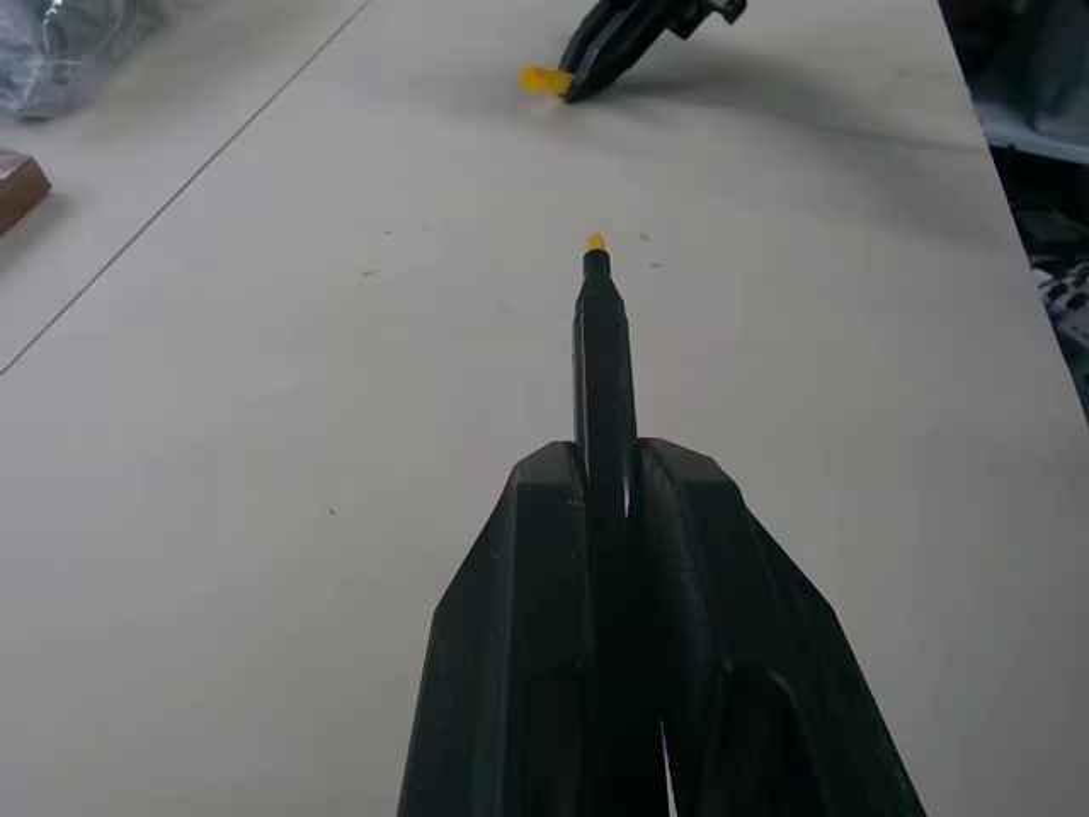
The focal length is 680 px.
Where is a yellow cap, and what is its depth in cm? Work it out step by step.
Location: (541, 80)
Endpoints: (519, 77), (570, 82)
Span in pixels = sqrt((570 - 519)^2 + (82 - 77)^2) = 51 px
True span ≈ 2.8 cm
Distance from the camera = focal length * true span / span in pixels = 680 * 2.8 / 51 = 37.3 cm
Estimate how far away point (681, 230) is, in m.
0.301
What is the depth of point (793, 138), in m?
0.354
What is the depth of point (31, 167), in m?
0.290
